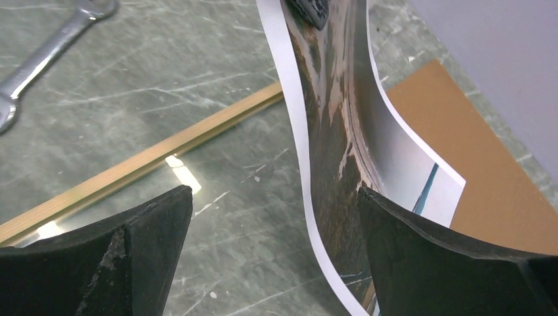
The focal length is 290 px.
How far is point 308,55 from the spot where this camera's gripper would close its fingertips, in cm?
8.3

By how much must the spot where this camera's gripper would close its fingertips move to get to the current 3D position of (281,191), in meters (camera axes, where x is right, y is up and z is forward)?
(0.002, -0.027, 0.223)

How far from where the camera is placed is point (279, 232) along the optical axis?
1.172 ft

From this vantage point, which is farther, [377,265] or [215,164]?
[215,164]

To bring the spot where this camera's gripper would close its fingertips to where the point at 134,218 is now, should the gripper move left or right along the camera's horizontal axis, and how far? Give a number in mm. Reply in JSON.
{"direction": "left", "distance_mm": 45}

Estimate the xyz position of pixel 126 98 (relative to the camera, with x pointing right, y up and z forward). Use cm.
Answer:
(-19.5, 7.2, 35.0)

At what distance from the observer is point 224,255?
33.2 cm

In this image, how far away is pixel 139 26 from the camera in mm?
381

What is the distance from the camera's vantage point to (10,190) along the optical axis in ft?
0.960

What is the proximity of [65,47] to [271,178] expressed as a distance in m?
0.299

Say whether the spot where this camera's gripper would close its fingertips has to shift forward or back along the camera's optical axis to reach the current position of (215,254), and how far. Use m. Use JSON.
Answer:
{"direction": "forward", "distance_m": 0.181}

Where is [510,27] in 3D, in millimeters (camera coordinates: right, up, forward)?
(360, 206, 449)

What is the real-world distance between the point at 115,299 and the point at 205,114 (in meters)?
0.309

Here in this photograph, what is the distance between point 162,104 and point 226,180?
12.6 centimetres

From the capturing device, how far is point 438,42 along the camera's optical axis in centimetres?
53.9

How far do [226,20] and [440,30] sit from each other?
1.302 ft

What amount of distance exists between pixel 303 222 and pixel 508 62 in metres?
0.445

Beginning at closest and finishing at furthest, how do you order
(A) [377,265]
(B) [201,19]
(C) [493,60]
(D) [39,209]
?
(A) [377,265] < (D) [39,209] < (B) [201,19] < (C) [493,60]

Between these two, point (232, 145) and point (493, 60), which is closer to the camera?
point (232, 145)

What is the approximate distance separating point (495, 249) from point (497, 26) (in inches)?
21.29

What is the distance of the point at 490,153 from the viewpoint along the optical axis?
493 millimetres

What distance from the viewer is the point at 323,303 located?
349mm

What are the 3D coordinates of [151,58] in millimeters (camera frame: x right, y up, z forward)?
(-175, 129, 373)

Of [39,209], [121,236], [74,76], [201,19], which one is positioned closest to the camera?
[121,236]

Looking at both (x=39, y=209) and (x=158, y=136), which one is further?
(x=158, y=136)

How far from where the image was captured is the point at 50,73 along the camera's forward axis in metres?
0.334

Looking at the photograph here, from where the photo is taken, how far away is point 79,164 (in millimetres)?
316
